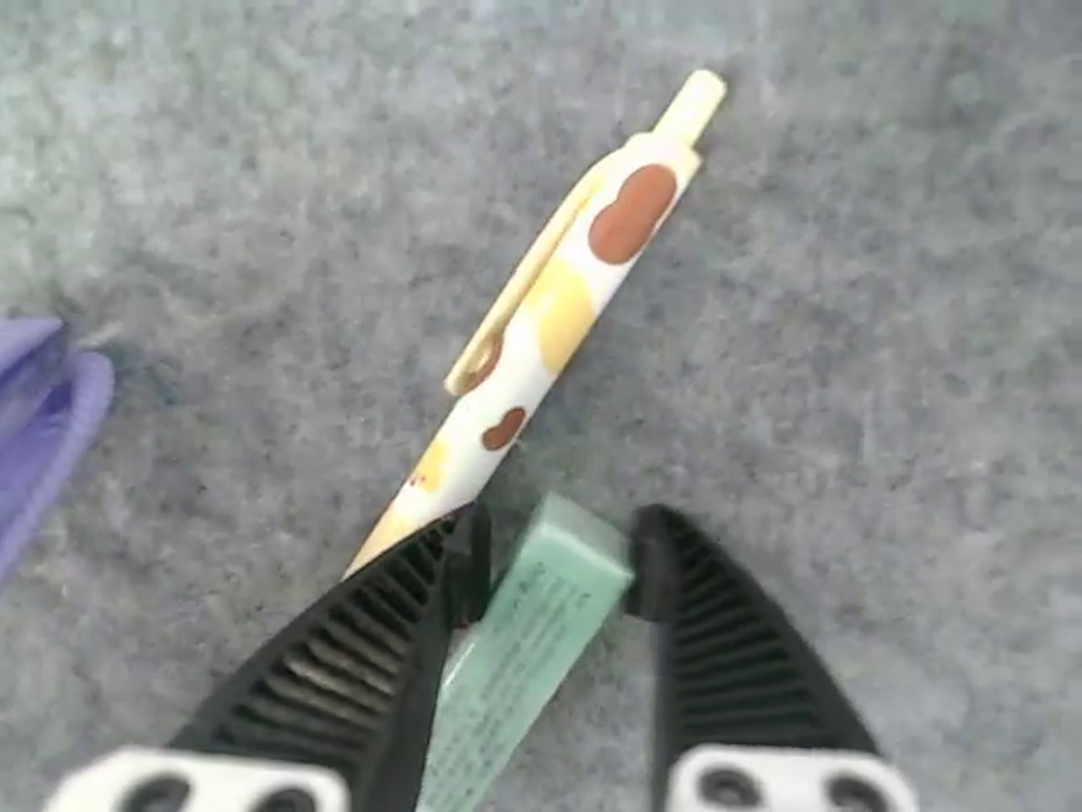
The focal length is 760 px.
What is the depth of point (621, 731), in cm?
12.8
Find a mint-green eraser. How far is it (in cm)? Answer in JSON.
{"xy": [521, 650], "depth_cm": 11.7}
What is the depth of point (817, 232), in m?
0.115
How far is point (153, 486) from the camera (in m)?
0.133
